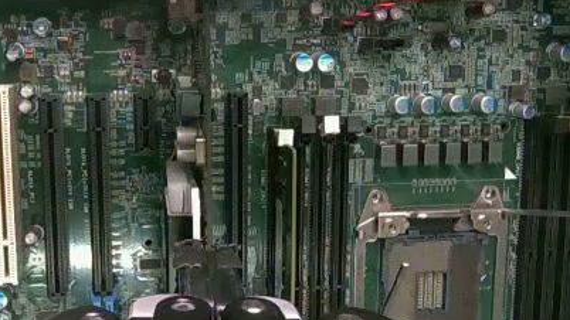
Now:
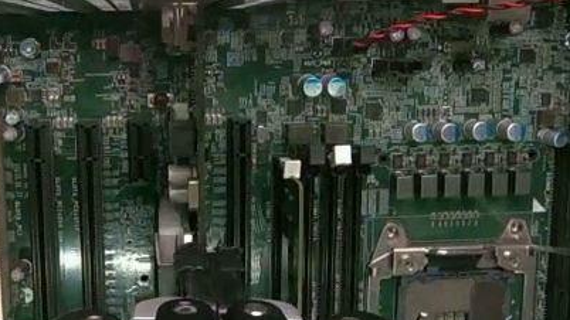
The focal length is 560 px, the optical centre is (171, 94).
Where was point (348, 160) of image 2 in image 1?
[336, 130]
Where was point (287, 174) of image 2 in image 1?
[281, 142]
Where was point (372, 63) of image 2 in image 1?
[358, 41]
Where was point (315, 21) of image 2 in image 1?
[306, 3]
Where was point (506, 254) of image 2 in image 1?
[481, 217]
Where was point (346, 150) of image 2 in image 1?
[335, 121]
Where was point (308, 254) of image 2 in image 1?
[300, 219]
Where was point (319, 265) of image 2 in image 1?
[310, 229]
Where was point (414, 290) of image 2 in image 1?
[397, 252]
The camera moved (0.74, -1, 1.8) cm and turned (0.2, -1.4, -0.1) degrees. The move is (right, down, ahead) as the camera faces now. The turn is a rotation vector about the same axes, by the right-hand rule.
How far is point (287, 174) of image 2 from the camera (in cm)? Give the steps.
In image 1: (281, 142)
Lens distortion: small
Without the rotation = (281, 142) rotated by (-0.2, 1.4, 0.1) degrees = (295, 144)
Disparity in y = 144 - 174 = -30 px
Pixels from centre = 144 - 94 = 50 px
Depth = (focal length * move down - pixels from centre * move ahead) / disparity = (560 * (-1) - 50 * 1.8) / (-30) = (-560 - 90) / (-30) = -650 / (-30) = 21.7 cm
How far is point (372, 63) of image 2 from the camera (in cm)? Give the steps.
In image 1: (358, 41)
Lens distortion: small
Without the rotation = (358, 41) rotated by (-0.2, 1.4, 0.1) degrees = (373, 43)
Disparity in y = 43 - 63 = -20 px
Pixels from centre = 43 - 94 = -51 px
Depth = (focal length * move down - pixels from centre * move ahead) / disparity = (560 * (-1) - (-51) * 1.8) / (-20) = (-560 - (-91.8)) / (-20) = -468.2 / (-20) = 23.4 cm
